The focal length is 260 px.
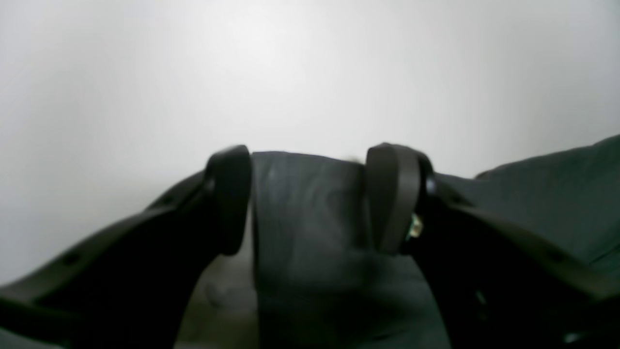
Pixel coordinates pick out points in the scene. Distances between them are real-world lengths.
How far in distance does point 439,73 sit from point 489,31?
0.127ft

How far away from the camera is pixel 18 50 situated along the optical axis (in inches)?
4.05

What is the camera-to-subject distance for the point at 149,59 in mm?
115

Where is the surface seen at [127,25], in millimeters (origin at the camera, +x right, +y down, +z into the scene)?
(-80, -64, 111)

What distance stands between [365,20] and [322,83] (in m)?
0.04

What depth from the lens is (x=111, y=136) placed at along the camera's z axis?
11.8cm

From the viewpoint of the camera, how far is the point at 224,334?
151 mm

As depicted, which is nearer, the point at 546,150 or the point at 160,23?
the point at 160,23

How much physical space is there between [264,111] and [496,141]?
141 millimetres

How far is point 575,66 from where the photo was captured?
16.3 centimetres

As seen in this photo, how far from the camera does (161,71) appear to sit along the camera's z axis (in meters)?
0.12

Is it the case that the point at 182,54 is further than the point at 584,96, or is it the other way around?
the point at 584,96

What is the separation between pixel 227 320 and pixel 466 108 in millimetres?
185

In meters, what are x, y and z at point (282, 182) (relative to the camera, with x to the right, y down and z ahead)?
(-0.016, 0.002, 0.126)

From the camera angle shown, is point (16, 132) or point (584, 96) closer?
point (16, 132)

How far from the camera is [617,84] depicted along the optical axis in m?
0.17

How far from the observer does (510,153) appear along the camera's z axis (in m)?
0.16

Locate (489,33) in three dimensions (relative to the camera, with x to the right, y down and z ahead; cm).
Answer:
(9.9, -8.2, 14.8)

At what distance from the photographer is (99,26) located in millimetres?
108

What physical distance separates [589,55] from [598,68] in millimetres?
12

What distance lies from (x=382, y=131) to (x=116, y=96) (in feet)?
0.42
